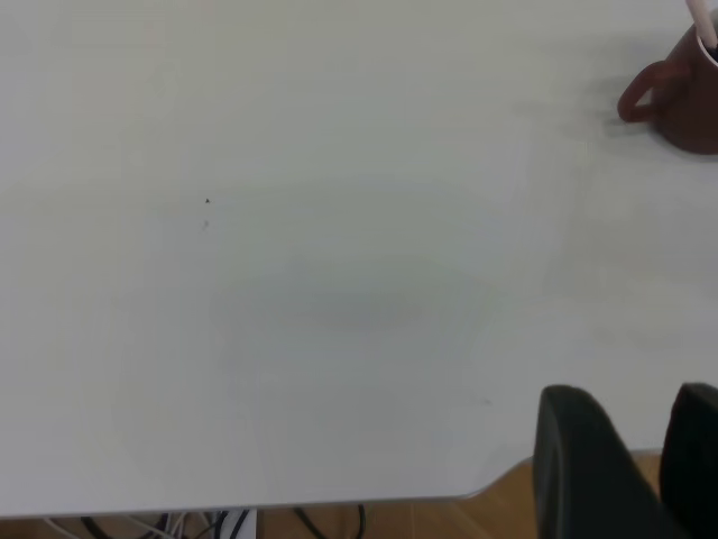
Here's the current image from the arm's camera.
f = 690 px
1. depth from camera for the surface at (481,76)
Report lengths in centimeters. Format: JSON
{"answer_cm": 60.3}
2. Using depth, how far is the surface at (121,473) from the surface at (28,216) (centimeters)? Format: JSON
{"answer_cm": 22.2}
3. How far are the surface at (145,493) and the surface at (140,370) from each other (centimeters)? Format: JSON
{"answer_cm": 8.5}
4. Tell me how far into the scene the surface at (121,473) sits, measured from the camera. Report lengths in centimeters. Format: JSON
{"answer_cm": 45.6}
